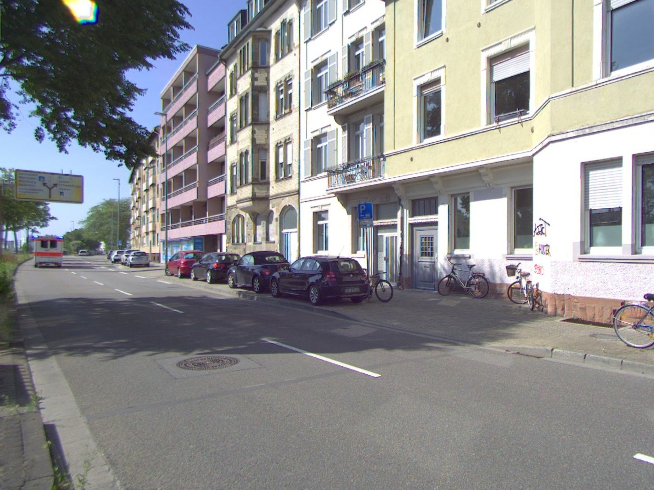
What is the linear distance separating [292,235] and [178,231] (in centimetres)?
2308

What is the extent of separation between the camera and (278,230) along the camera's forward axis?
26.0 metres

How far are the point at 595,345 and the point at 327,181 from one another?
16.0 meters

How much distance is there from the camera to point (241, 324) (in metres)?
9.64

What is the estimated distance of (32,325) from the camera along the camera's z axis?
9.43m

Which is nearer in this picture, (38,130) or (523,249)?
(523,249)

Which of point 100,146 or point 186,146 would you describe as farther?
point 186,146

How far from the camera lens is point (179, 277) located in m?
24.1

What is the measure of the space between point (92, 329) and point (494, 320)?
834 centimetres

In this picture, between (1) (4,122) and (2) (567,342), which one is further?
(1) (4,122)

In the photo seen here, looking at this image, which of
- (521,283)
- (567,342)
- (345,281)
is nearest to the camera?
(567,342)

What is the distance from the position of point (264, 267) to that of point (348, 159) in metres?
6.66

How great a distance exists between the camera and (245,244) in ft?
97.8

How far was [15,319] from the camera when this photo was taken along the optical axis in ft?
31.2

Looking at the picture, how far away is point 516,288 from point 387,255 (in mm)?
6862

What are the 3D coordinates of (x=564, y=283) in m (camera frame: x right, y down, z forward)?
(5.54, 0.86, 10.26)

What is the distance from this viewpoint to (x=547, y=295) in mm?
10580

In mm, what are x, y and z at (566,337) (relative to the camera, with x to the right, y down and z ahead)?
(4330, 1600, 7927)

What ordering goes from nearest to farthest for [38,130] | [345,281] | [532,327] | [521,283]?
[532,327], [521,283], [345,281], [38,130]

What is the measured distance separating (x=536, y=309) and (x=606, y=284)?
1.78 meters

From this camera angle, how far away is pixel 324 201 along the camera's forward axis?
2188 cm

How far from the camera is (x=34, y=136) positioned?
1475 cm

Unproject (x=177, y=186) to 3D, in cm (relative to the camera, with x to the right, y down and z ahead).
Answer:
(-1450, -542, 4458)
